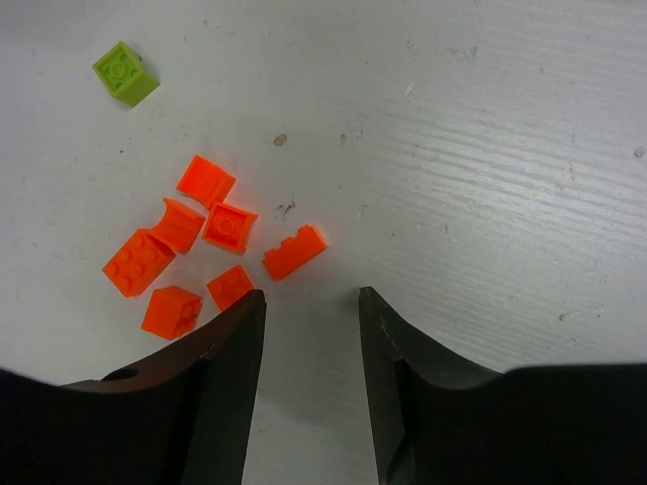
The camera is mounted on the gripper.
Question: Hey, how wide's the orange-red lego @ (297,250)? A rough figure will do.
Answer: About 1 cm across.

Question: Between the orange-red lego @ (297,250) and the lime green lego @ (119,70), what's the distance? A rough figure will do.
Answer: The distance is about 10 cm.

